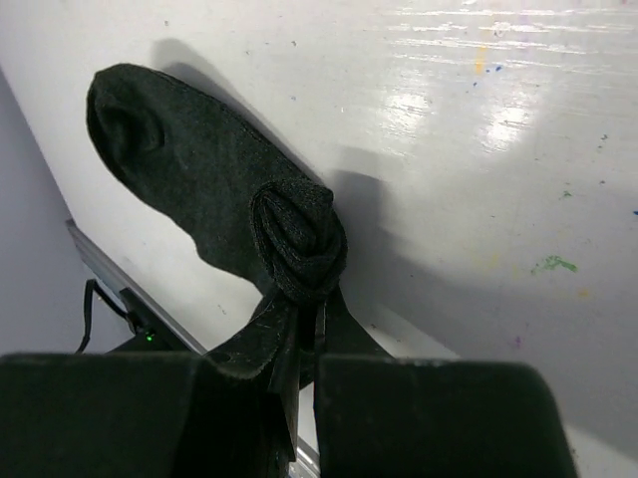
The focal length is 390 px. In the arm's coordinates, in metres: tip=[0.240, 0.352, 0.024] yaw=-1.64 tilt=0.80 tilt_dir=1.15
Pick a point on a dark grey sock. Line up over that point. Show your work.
Dark grey sock: at (264, 224)
Where the gripper would land: (337, 269)
Error right in the image ≈ -0.005 m
Error up in the image ≈ 0.033 m
Image right, in the arm's axes = (cos(yaw), sin(yaw)) = (cos(-1.64), sin(-1.64)) = (-0.069, -0.998)
Image up, in the arm's axes = (-sin(yaw), cos(yaw)) = (0.998, -0.069)
Move = error right · image right + error up · image up = -0.005 · (-0.069, -0.998) + 0.033 · (0.998, -0.069) = (0.033, 0.003) m
Goal = tip + move = (0.240, 0.352) + (0.033, 0.003) = (0.273, 0.355) m
Distance to move = √(0.033² + 0.003²) = 0.033 m
Lined up to begin with (within 0.02 m)? 0.033 ≥ 0.02, so no
